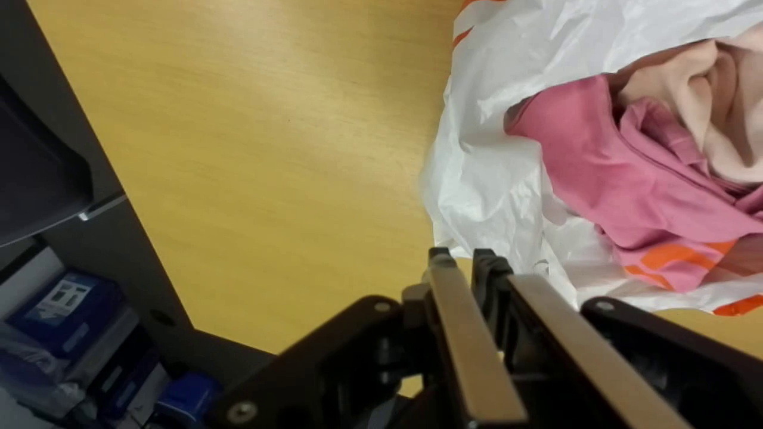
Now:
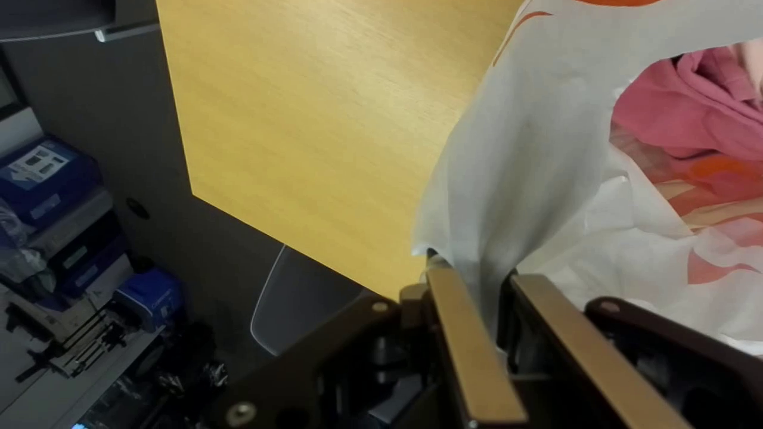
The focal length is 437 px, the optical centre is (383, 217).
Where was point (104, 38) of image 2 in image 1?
[86, 217]
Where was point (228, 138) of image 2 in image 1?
[212, 278]
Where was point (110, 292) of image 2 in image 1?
[151, 404]
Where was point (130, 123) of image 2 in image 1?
[140, 242]
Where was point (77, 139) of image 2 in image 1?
[95, 266]
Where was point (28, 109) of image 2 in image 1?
[48, 249]
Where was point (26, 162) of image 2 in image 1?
[52, 298]
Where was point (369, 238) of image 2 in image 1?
hidden
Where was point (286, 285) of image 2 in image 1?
hidden
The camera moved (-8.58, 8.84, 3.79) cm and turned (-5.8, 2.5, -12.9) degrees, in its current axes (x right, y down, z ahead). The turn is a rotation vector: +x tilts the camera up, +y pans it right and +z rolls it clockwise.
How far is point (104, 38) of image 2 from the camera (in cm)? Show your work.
In image 1: (86, 217)
Lens distortion: small
Corrected for the turn = (86, 217) rotated by (5.8, -2.5, 12.9) degrees = (66, 101)
Parallax in y = 101 - 38 = 63 px
Pixels from centre = 101 - 217 = -116 px
Depth = (focal length * move down - pixels from centre * move ahead) / parallax = (437 * 8.84 - (-116) * 3.79) / 63 = (3863.08 - (-439.64)) / 63 = 4302.72 / 63 = 68.3 cm
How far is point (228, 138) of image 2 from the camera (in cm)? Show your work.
In image 1: (212, 278)
Lens distortion: small
Corrected for the turn = (212, 278) rotated by (5.8, -2.5, 12.9) degrees = (186, 192)
Parallax in y = 192 - 138 = 54 px
Pixels from centre = 192 - 217 = -25 px
Depth = (focal length * move down - pixels from centre * move ahead) / parallax = (437 * 8.84 - (-25) * 3.79) / 54 = (3863.08 - (-94.75)) / 54 = 3957.83 / 54 = 73.3 cm
